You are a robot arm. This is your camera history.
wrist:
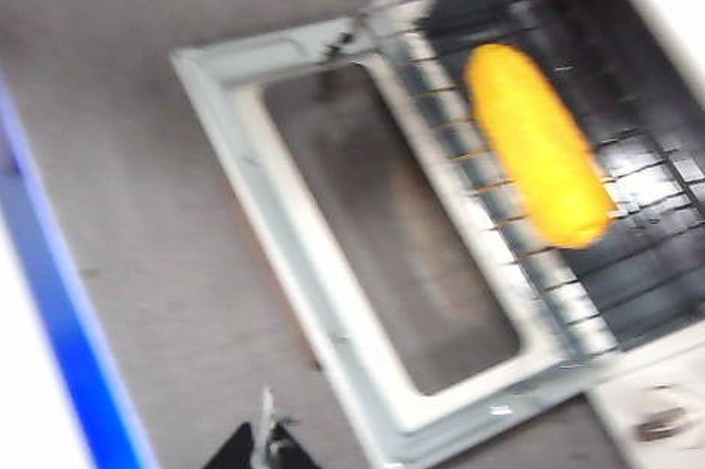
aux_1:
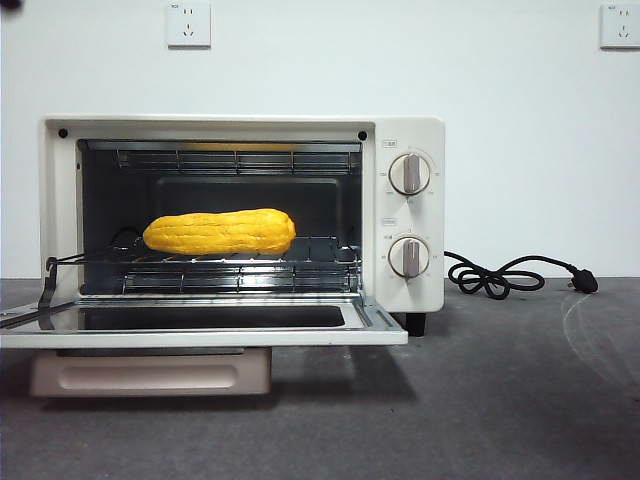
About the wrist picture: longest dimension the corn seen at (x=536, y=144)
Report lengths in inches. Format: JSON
{"value_in": 5.4}

